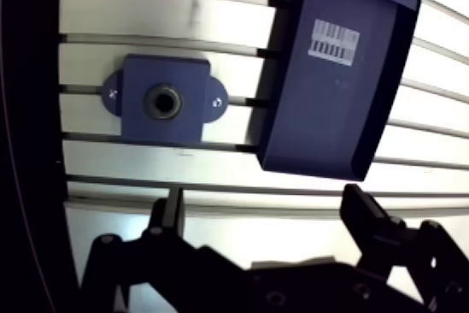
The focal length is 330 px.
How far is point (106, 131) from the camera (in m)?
0.316
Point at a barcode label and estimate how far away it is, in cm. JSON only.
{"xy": [335, 41], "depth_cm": 28.5}
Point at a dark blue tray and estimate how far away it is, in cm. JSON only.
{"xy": [317, 112], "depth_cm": 32.0}
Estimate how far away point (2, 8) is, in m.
0.247
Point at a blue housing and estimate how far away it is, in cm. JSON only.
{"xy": [187, 77], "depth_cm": 27.5}
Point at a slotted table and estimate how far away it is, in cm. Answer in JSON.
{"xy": [146, 168], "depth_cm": 33.9}
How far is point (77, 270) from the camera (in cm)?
38.3
